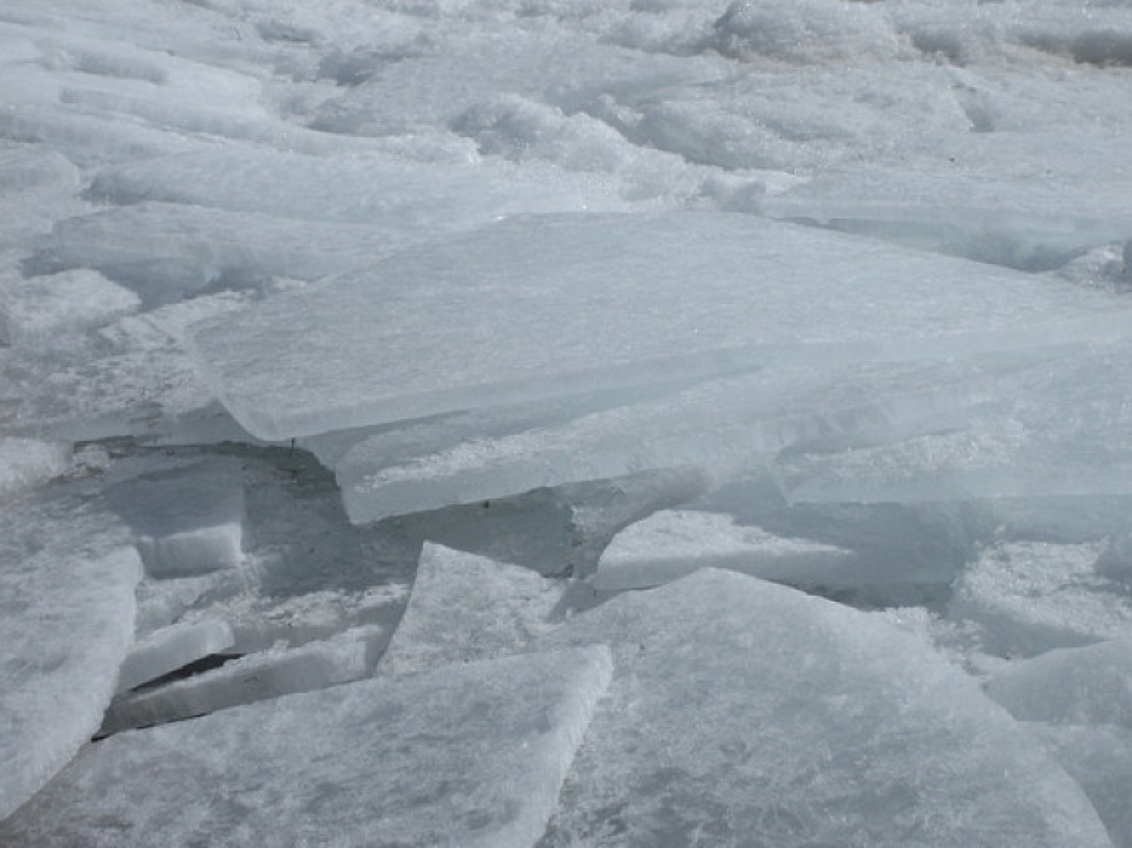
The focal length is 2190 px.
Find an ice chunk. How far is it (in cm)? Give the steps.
Location: (609, 317)
Edges: (204, 347), (1117, 303)
Size in pixels = √((1117 − 204)² + (347 − 303)²) = 914 px
Actual size ≈ 152.3 cm
Depth = focal length × actual size / size in pixels = 2190 × 152.3 / 914 = 364.9 cm
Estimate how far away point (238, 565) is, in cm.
328.9
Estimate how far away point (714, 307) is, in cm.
363.4
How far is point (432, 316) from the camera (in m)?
3.694
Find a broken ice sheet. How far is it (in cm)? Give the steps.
Location: (655, 431)
Edges: (342, 478), (1038, 360)
Size in pixels = √((1038 − 342)² + (478 − 360)²) = 706 px
Actual size ≈ 107.3 cm
Depth = focal length × actual size / size in pixels = 2190 × 107.3 / 706 = 332.8 cm
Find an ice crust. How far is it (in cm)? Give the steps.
Location: (712, 549)
Edges: (603, 552), (854, 558)
Size in pixels = √((854 − 603)² + (558 − 552)²) = 251 px
Actual size ≈ 36.4 cm
Depth = focal length × actual size / size in pixels = 2190 × 36.4 / 251 = 317.6 cm
